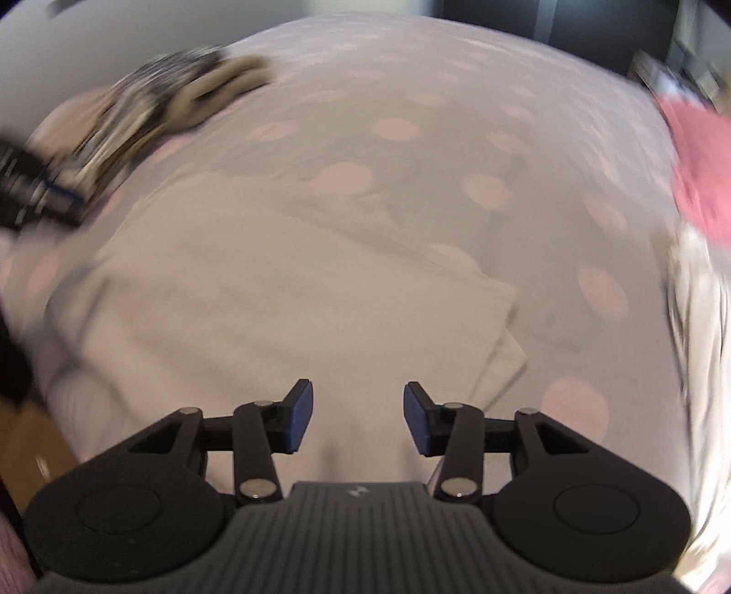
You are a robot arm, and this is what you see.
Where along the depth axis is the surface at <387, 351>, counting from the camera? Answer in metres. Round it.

0.26 m

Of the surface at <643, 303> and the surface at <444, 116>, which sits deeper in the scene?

the surface at <444, 116>

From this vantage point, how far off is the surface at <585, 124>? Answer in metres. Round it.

0.50 m

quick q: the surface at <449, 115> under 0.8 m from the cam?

yes

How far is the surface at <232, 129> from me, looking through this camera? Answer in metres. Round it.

0.46 m

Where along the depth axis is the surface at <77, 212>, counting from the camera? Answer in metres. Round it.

0.36 m

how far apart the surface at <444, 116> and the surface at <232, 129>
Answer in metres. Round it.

0.33 m

